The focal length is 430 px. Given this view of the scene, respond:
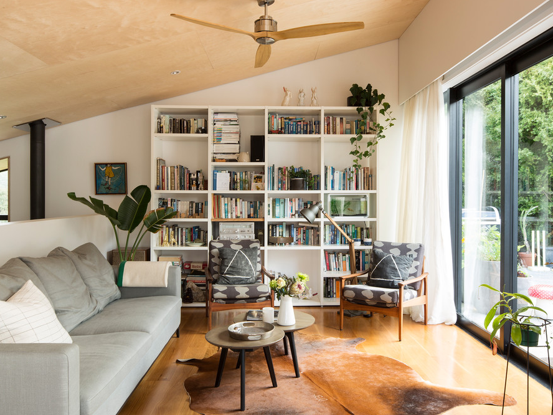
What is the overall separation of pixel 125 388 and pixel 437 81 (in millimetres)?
3866

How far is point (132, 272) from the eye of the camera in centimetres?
380

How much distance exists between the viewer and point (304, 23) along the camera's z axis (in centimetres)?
417

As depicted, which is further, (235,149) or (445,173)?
(235,149)

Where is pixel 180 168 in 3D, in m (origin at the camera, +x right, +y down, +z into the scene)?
(-1.14, -0.46, 5.12)

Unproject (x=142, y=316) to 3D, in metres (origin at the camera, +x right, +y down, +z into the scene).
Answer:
(-0.96, 0.78, 3.07)

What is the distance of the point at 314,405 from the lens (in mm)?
2652

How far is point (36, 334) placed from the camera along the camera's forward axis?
211 cm

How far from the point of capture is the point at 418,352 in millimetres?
3648

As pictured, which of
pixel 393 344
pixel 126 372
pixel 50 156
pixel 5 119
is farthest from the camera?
pixel 50 156

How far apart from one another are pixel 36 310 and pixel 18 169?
376cm

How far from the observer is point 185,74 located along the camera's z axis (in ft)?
15.0

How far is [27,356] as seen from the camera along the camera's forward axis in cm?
177

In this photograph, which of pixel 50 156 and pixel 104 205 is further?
pixel 50 156

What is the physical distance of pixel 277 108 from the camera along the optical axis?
5.07m

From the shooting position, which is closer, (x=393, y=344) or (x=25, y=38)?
(x=25, y=38)

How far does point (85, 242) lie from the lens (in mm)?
4489

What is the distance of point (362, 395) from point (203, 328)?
202 cm

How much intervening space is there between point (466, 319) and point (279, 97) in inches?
131

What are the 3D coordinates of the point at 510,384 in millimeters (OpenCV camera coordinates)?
(1652, 1248, 2995)

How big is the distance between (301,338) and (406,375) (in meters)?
1.15

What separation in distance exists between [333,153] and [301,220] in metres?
1.00

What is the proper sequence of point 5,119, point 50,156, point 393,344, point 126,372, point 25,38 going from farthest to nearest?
point 50,156
point 5,119
point 393,344
point 25,38
point 126,372
